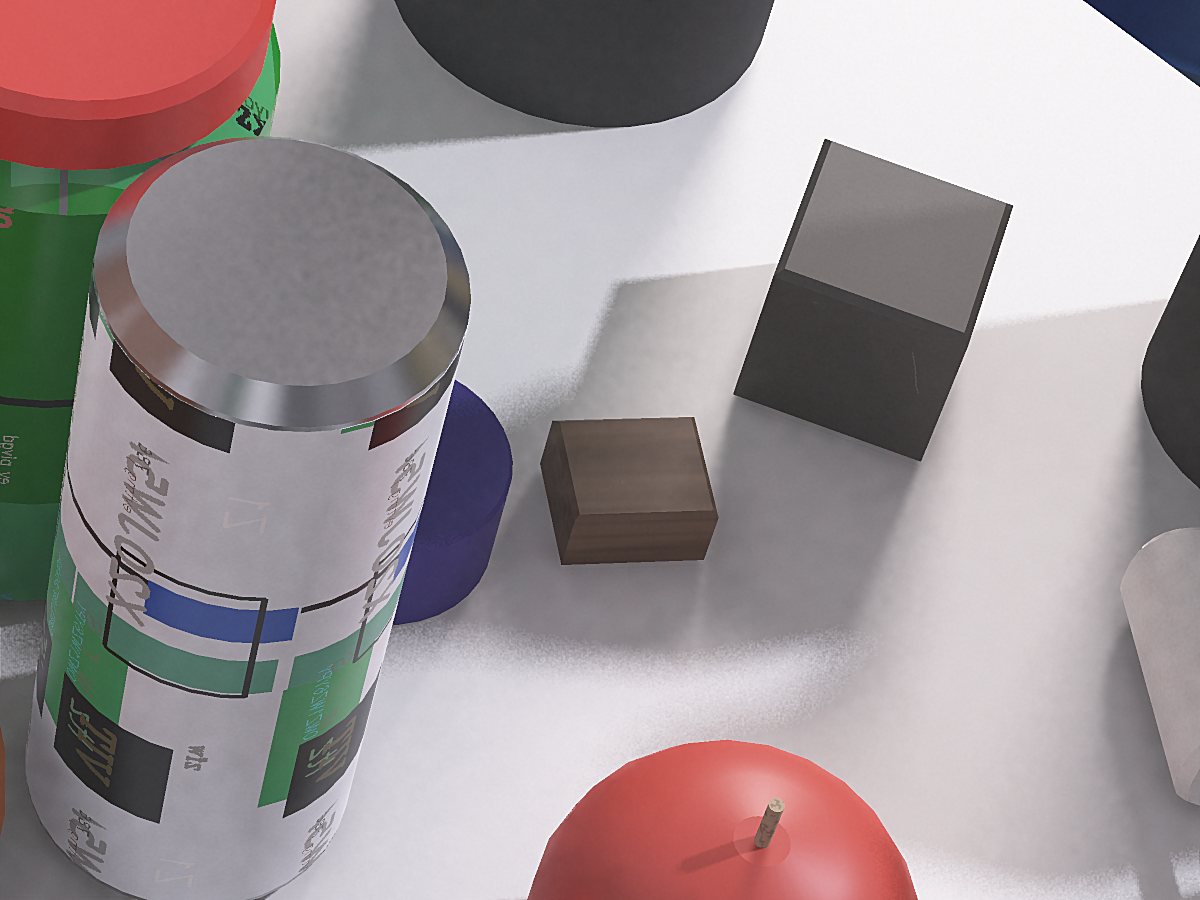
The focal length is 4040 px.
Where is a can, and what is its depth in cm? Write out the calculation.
Pixel: (237, 511)
Opposite edges: (61, 497), (411, 545)
Apparent span = √((411 − 61)² + (545 − 497)²) = 353 px
Real span ≈ 5.2 cm
Distance = focal length × real span ÷ apparent span = 4040 × 5.2 ÷ 353 = 59.5 cm
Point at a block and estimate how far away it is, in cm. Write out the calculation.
Pixel: (628, 490)
Opposite edges: (546, 493), (710, 487)
Apparent span = √((710 − 546)² + (493 − 487)²) = 164 px
Real span ≈ 2.9 cm
Distance = focal length × real span ÷ apparent span = 4040 × 2.9 ÷ 164 = 71.4 cm
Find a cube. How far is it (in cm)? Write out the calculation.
Pixel: (873, 300)
Opposite edges: (828, 428), (920, 172)
Apparent span = √((920 − 828)² + (428 − 172)²) = 272 px
Real span ≈ 4.9 cm
Distance = focal length × real span ÷ apparent span = 4040 × 4.9 ÷ 272 = 72.8 cm
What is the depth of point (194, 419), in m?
0.55
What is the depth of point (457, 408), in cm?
69.5
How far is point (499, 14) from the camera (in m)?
0.76
